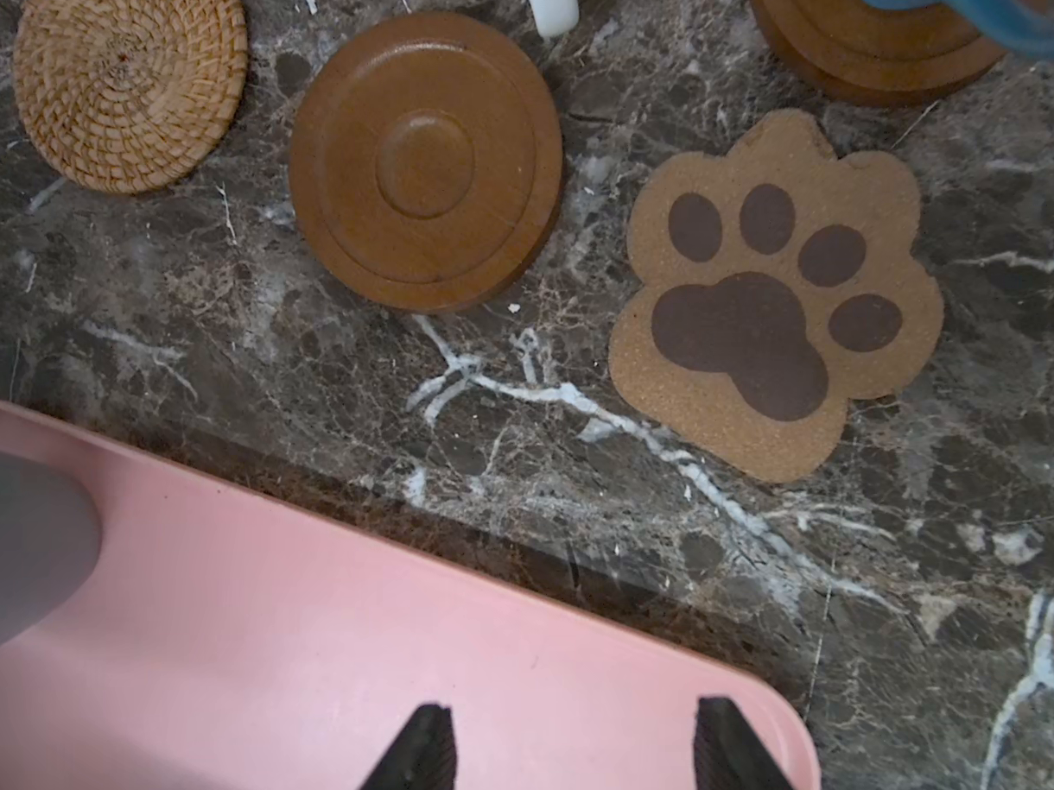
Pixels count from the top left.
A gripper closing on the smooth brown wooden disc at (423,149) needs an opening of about 0.108 m.
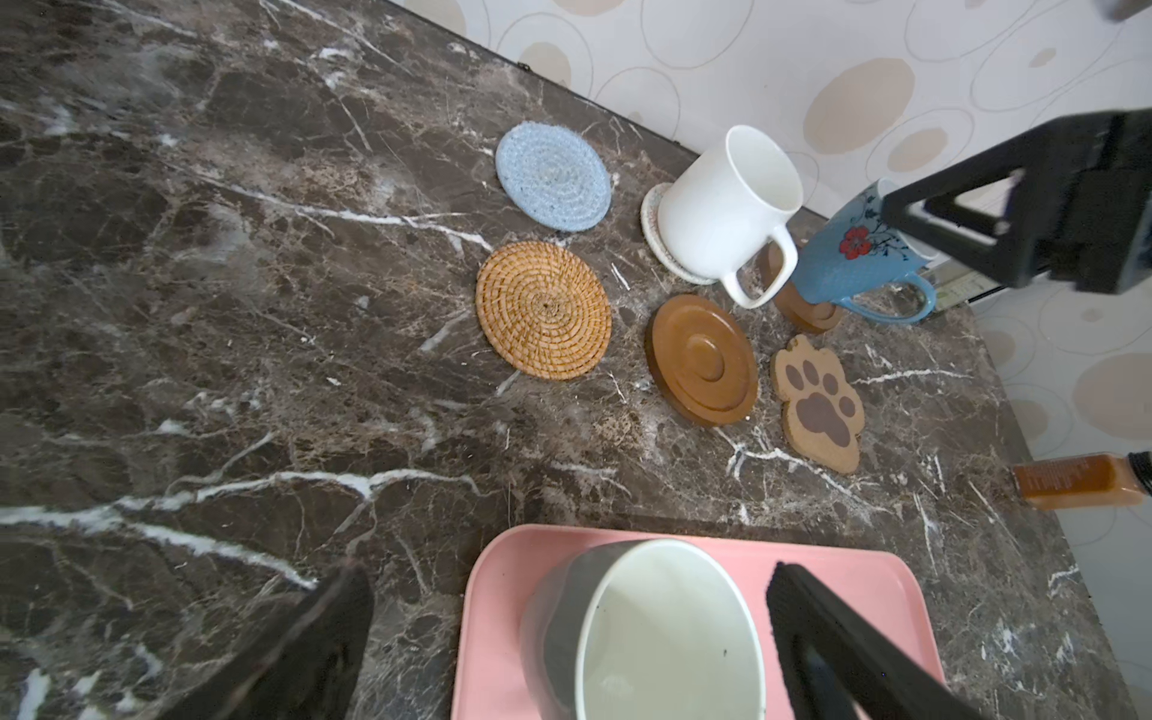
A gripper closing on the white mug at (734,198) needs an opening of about 0.113 m.
